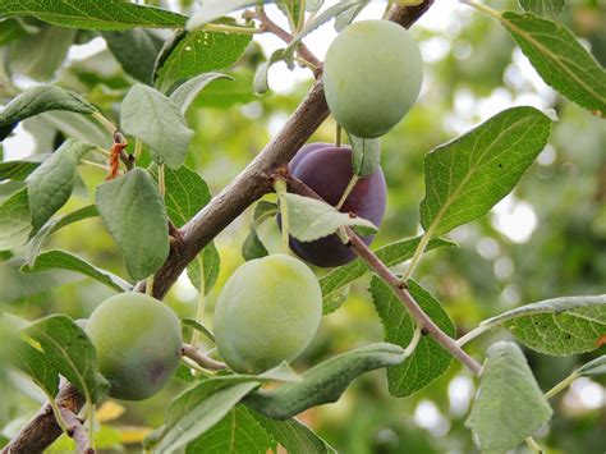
Input: how wide would u say the unripe green fruit near column 267, row 313 is
(in cm)
Output: 3.8 cm
Input: Edge to edge, how wide is the ripening plum with red blush near column 331, row 188 in cm?
Output: 3.4 cm
Input: Depth comparison between the unripe green fruit near column 267, row 313 and the ripening plum with red blush near column 331, row 188: which is farther?
Output: The ripening plum with red blush
